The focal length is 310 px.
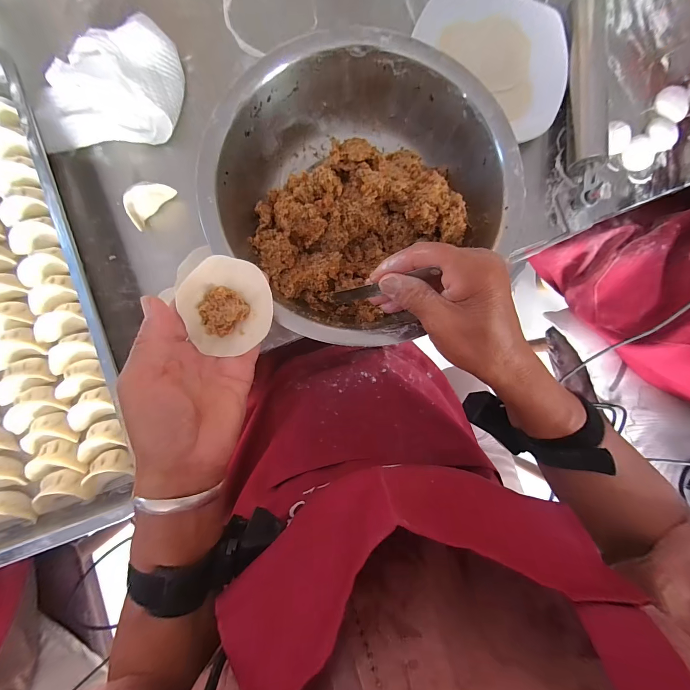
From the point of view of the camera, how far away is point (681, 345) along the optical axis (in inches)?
16.29

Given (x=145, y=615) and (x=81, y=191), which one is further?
(x=81, y=191)

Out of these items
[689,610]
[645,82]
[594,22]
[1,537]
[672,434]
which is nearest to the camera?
[689,610]

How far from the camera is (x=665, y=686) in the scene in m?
0.115

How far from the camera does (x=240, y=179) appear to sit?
0.307 meters

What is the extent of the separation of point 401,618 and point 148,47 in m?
0.550

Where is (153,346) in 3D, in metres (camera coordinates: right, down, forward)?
(-0.118, 0.001, 0.190)

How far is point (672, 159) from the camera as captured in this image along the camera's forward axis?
37.9cm

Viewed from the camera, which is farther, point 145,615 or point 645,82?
point 645,82

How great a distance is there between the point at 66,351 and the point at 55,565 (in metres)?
0.447

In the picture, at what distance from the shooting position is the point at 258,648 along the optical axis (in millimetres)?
169

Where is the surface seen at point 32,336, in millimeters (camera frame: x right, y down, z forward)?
(-322, -9, 317)

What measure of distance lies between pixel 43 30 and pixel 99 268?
28.4 centimetres

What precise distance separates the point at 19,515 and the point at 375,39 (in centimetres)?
57.7

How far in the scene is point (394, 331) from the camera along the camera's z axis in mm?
270

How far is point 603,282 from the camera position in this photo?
1.568ft

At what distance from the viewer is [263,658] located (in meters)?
0.165

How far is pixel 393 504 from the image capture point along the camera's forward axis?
162 mm

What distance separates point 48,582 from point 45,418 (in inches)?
15.91

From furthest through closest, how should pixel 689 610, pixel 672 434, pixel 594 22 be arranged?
pixel 672 434 → pixel 594 22 → pixel 689 610

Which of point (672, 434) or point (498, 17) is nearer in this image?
point (498, 17)

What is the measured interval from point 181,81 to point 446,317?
40.9 cm

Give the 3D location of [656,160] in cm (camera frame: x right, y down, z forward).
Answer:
(38.1, -22.6, 37.7)
